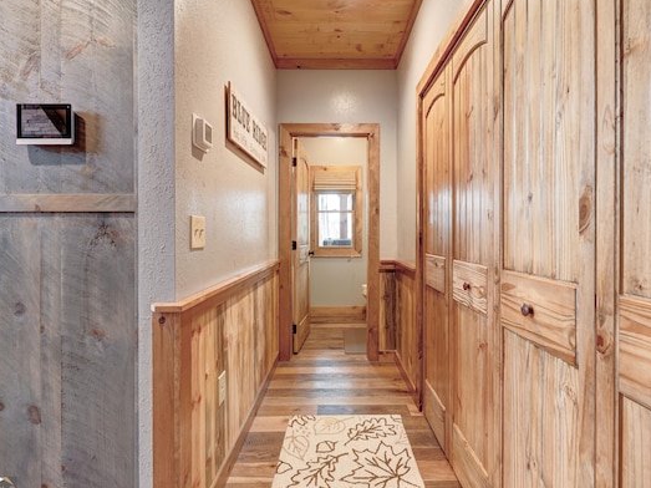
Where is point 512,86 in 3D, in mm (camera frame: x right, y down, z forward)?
(598, -504, 1085)

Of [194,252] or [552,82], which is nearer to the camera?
[552,82]

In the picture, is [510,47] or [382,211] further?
[382,211]

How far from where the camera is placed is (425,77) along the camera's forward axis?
6.59 ft

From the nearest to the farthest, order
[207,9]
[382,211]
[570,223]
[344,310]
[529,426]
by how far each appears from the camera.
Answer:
[570,223]
[529,426]
[207,9]
[382,211]
[344,310]

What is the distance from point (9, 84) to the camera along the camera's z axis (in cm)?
123

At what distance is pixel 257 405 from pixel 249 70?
210 cm

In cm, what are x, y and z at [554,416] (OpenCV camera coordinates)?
(60, 45, 90)

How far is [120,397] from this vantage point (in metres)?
1.24

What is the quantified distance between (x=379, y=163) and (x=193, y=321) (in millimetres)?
2238

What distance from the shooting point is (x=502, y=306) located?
1.17 meters

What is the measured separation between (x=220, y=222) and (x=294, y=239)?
1.67 meters

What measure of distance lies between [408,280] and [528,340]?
1599mm

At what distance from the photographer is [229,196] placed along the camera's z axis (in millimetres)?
1721

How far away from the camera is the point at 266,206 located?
2.71m

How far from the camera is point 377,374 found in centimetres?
284

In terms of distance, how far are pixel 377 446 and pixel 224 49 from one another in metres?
2.17

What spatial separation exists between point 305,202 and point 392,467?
2.67 meters

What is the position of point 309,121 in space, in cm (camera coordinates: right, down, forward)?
(-14, -109, 308)

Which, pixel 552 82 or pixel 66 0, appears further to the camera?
pixel 66 0

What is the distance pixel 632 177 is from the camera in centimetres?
65

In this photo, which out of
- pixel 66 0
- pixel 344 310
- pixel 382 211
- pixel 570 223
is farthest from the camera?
pixel 344 310

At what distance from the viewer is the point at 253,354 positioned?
7.19 feet
